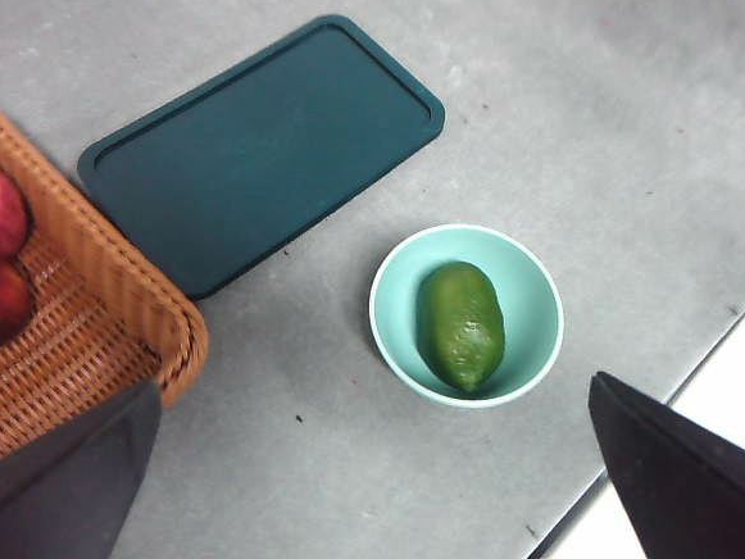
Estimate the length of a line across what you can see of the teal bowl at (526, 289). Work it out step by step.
True span ≈ 12.0 cm
Opposite edges: (369, 316), (562, 316)
Apparent span = 562 - 369 = 193 px
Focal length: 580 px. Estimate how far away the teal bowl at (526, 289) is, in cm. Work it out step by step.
Distance from the camera = focal length × true span / apparent span = 580 × 12.0 / 193 = 36.1 cm
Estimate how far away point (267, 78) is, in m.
0.507
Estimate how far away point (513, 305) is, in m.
0.395
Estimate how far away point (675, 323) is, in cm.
42.1
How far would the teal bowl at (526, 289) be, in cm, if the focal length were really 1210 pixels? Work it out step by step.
Distance from the camera = focal length × true span / apparent span = 1210 × 12.0 / 193 = 75.2 cm
